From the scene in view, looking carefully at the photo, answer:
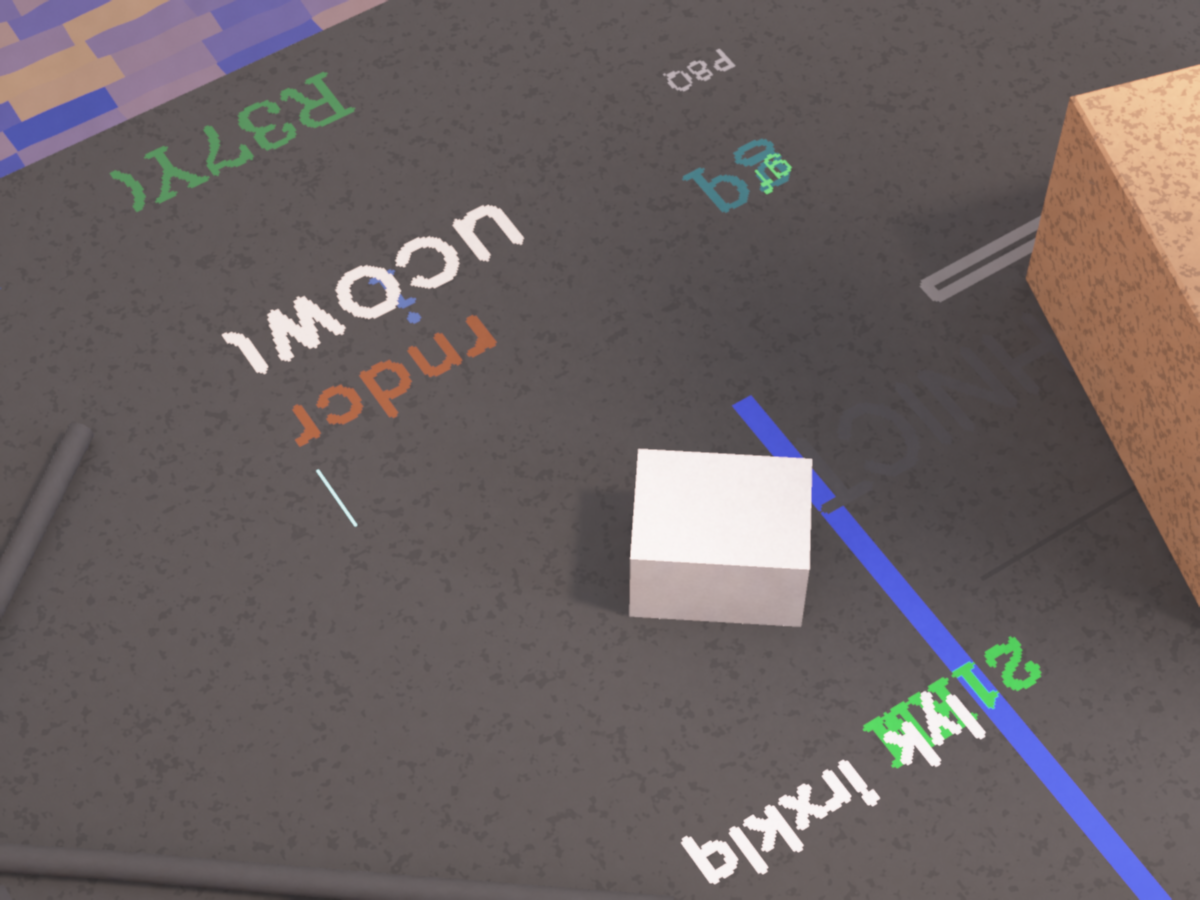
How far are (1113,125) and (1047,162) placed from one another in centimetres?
8.2

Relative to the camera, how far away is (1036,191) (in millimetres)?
598

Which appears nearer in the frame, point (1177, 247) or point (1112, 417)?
point (1177, 247)

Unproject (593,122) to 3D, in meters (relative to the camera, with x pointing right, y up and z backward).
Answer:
(-0.002, 0.085, -0.611)

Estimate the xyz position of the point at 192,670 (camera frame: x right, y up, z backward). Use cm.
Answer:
(-9.0, -4.9, -52.3)

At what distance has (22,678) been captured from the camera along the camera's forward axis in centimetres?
52.2

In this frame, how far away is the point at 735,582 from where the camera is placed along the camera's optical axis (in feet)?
1.688

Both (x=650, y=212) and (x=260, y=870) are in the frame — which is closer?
(x=260, y=870)

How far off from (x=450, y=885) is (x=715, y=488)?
10.4 centimetres

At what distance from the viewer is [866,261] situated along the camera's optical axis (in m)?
0.586

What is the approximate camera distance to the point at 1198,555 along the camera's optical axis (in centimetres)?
52.4

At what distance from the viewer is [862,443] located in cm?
55.6

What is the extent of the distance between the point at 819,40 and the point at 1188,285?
164mm

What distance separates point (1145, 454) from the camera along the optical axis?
0.538m

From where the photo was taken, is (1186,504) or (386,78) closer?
(1186,504)

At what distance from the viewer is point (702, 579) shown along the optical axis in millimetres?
514

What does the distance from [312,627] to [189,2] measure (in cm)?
100.6
